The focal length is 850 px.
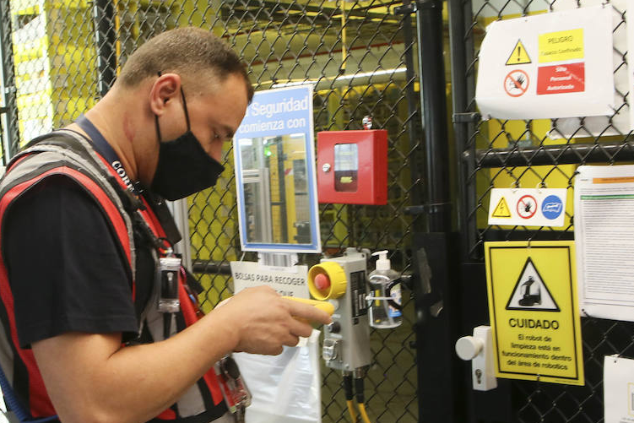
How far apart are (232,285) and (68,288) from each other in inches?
57.7

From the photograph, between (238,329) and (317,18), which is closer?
(238,329)

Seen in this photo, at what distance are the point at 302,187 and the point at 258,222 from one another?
0.21m

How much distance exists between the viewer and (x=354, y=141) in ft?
7.43

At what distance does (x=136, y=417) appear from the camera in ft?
4.43

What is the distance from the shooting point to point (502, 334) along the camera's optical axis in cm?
202

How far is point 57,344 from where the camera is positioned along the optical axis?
1295 millimetres

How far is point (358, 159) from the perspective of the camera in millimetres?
2267

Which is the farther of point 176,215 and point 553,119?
point 176,215

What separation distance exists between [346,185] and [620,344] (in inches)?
31.8

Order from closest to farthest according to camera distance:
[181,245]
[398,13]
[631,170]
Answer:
[631,170] → [398,13] → [181,245]

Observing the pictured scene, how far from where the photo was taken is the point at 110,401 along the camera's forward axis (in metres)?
1.32

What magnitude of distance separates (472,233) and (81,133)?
0.99m

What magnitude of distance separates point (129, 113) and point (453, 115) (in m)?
0.85

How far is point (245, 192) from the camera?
8.56 ft

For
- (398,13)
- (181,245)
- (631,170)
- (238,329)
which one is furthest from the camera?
(181,245)

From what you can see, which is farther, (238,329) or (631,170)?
(631,170)

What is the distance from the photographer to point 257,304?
4.99 ft

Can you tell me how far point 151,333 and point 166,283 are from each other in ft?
0.31

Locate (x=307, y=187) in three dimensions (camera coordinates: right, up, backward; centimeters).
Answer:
(-3, 7, -243)

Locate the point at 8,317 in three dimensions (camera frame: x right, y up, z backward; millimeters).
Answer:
(-534, -183, -1442)

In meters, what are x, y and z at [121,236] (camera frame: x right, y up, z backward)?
(-0.33, -0.04, -1.41)

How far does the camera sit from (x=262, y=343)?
1516 millimetres
